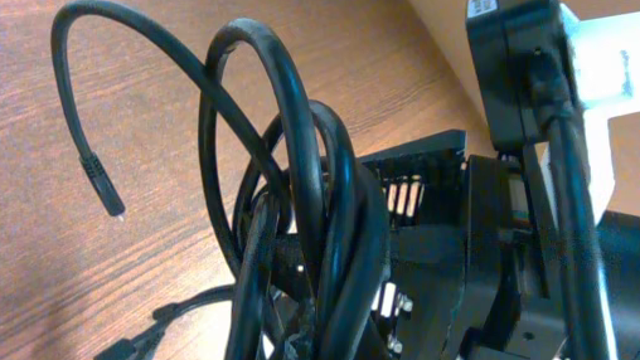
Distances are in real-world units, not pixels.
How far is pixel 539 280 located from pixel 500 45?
65 millimetres

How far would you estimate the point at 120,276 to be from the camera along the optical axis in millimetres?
371

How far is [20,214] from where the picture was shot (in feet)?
1.14

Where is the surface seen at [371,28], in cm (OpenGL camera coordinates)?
(8.7, 25.7, -68.5)

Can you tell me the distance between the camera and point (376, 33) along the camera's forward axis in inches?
27.04

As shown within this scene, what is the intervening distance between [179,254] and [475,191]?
1.092 feet

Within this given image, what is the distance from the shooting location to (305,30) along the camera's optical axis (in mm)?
597

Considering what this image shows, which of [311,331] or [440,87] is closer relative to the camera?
[311,331]

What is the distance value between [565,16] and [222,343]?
39.3 centimetres

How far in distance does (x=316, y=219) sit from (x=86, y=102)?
0.40 m

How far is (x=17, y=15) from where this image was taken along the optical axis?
39.3cm

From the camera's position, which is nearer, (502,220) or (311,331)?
(311,331)

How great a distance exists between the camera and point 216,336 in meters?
0.40

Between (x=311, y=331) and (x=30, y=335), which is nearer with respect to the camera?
(x=311, y=331)

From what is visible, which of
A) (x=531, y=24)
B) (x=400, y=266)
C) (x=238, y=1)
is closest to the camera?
(x=531, y=24)

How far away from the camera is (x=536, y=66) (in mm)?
96

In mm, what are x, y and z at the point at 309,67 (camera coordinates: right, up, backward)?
(-14, 159, -578)

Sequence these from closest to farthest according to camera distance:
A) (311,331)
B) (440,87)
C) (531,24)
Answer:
(311,331)
(531,24)
(440,87)

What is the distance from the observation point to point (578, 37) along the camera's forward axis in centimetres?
9.4

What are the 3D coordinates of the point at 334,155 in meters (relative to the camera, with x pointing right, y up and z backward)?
(0.003, 0.005, -0.090)

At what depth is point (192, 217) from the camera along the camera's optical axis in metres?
0.42

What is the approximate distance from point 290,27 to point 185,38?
0.16m
